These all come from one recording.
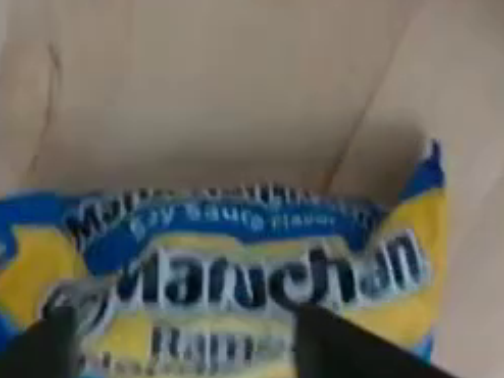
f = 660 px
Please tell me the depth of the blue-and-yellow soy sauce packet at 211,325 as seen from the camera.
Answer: ~137 millimeters
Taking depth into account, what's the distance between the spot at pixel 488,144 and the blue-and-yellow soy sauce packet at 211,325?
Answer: ~99 millimeters
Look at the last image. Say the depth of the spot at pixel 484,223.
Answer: ~207 millimeters
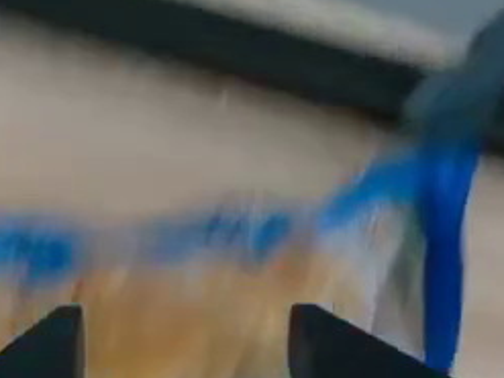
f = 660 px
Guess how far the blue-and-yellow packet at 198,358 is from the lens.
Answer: ~156 millimeters
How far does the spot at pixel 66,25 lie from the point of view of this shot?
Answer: ~213 millimeters
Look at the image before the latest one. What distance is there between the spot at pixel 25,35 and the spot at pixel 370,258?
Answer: ~93 millimeters
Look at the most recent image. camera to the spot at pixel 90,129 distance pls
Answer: ~207 millimeters
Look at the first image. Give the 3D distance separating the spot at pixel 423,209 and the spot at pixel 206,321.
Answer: ~60 millimeters
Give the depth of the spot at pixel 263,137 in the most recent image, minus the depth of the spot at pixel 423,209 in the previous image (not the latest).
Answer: 59 millimeters
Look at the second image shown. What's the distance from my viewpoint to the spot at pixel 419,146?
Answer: ~211 millimeters
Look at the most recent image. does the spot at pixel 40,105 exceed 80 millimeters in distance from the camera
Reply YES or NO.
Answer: YES
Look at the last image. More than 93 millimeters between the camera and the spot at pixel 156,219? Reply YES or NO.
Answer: YES
